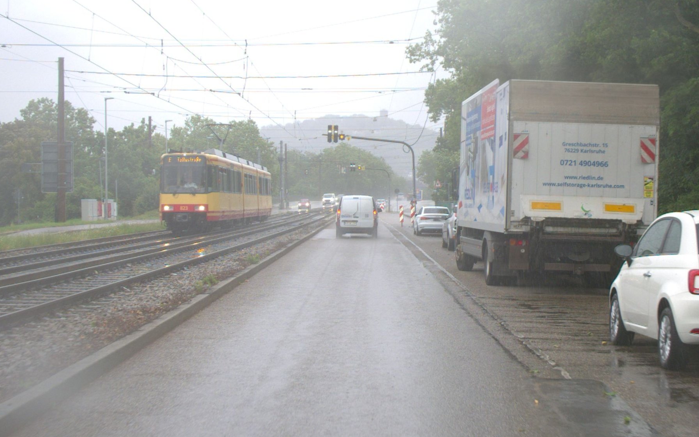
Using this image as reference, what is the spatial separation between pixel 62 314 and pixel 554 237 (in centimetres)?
888

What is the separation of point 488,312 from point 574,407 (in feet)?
13.2

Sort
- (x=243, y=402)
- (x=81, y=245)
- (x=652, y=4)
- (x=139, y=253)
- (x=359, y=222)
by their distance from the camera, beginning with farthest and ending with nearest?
(x=359, y=222) > (x=81, y=245) > (x=652, y=4) > (x=139, y=253) > (x=243, y=402)

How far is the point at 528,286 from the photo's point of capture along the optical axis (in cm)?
2520

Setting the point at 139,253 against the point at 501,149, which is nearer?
the point at 501,149

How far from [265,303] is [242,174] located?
4465cm

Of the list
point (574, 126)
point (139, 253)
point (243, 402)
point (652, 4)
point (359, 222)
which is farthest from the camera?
point (359, 222)

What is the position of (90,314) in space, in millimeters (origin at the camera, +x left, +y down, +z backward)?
(3320, 1218, -17132)

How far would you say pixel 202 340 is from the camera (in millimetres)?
14377

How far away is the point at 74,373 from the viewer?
10.6 m

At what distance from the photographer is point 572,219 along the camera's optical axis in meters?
22.1

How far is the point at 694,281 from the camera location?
482 inches

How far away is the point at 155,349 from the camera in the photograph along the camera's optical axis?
13534 mm

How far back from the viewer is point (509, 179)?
75.5 ft

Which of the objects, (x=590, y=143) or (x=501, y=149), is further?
(x=501, y=149)

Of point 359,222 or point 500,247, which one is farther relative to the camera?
point 359,222

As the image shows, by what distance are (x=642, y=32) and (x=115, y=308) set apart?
24395 mm

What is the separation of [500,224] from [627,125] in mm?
3314

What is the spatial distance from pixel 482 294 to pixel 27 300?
24.8 ft

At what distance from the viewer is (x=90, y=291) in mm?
22057

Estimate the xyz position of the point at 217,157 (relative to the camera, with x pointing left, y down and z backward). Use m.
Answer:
(5.74, -2.60, -57.82)

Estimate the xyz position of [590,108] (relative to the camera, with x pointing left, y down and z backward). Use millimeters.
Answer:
(-4024, -1827, -22248)

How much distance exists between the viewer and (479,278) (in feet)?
90.1
